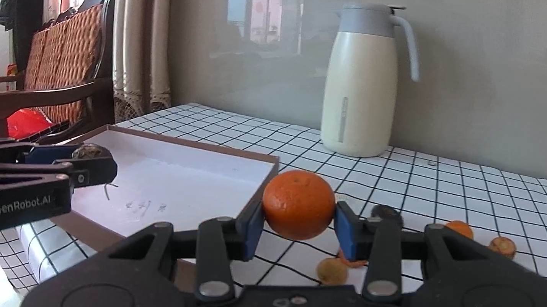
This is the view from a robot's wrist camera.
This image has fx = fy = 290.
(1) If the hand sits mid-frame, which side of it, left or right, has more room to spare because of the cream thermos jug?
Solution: Left.
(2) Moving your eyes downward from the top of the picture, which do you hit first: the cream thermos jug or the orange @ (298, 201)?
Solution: The cream thermos jug.
